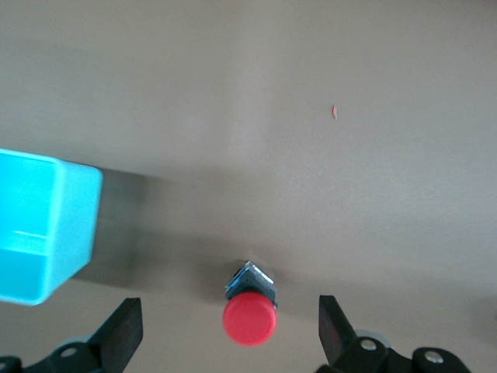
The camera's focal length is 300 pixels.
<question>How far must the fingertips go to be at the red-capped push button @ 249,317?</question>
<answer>Looks like 0.051 m.</answer>
